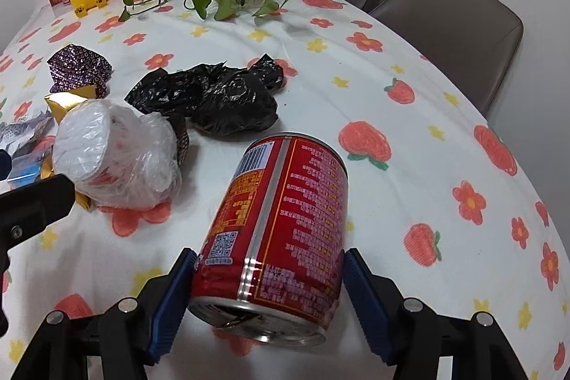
Edge to edge, how wide is the red drink can at pixel (283,219) (cm)? Number only.
Answer:
5.7
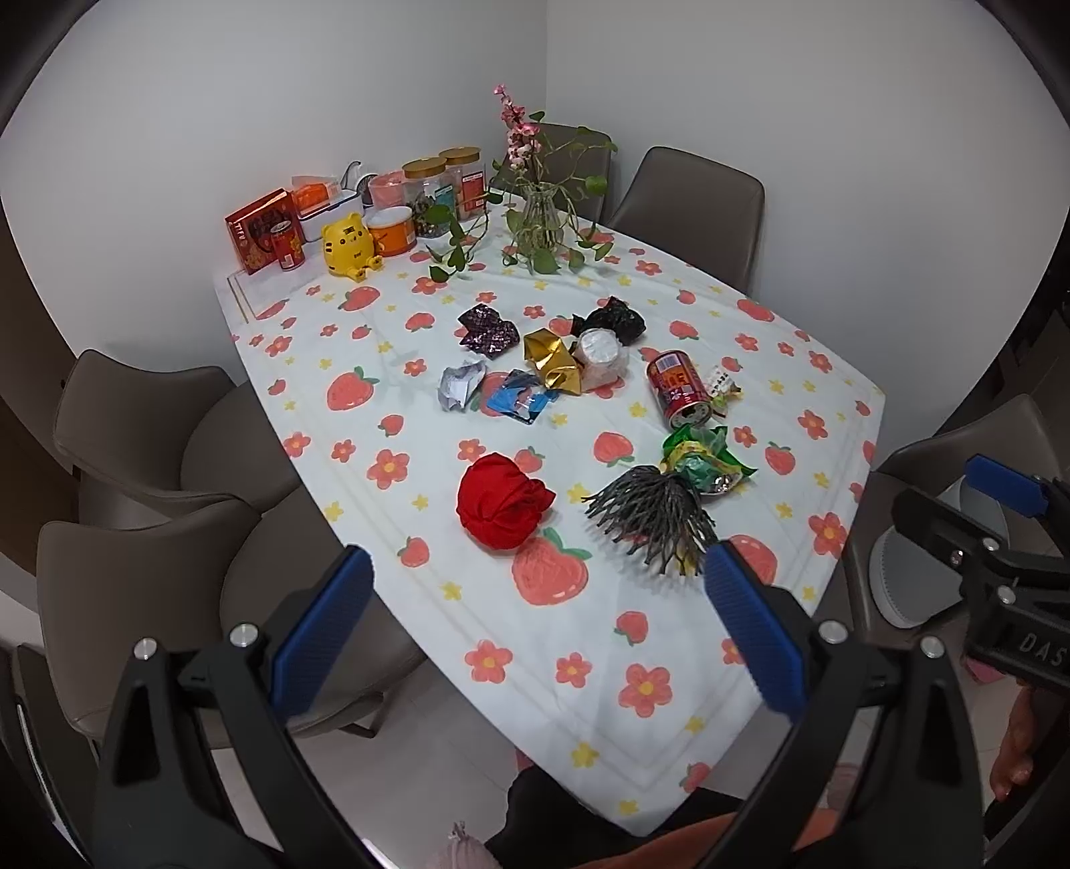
Edge to edge, how wide is the red crumpled ball at pixel (498,500) (cm)? Number only.
Answer:
8.8
